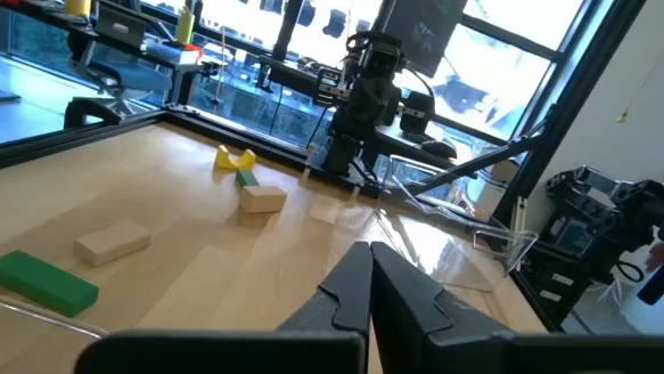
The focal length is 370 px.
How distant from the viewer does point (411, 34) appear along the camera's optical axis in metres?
1.144

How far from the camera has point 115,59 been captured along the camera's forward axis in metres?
2.685

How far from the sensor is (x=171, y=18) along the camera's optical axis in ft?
10.708

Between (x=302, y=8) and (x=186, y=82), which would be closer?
(x=302, y=8)

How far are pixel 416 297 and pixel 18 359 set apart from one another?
278 millimetres

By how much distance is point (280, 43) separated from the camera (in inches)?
49.15

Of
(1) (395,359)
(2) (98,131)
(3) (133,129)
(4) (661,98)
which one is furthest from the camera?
(4) (661,98)

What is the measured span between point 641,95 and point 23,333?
3.450 metres

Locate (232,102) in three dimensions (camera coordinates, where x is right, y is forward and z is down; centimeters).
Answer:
(-80.3, 299.2, -68.5)

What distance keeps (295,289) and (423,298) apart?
0.344 meters

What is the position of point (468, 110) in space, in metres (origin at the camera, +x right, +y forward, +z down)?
(1.238, 3.355, -0.697)

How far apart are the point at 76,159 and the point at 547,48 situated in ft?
11.783

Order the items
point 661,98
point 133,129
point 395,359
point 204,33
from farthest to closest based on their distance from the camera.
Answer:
point 204,33, point 661,98, point 133,129, point 395,359

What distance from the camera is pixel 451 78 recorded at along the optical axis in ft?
10.790

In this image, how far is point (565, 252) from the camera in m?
0.810

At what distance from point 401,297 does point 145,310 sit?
0.293 metres

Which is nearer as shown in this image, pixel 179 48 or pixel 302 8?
pixel 302 8

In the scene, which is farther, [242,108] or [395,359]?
[242,108]

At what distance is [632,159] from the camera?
279.0 cm

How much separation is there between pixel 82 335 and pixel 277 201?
0.321 meters

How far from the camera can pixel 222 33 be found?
3.286 meters

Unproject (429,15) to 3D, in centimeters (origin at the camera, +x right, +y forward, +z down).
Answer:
(30.7, 116.8, -53.9)

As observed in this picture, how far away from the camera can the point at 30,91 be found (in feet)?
9.559
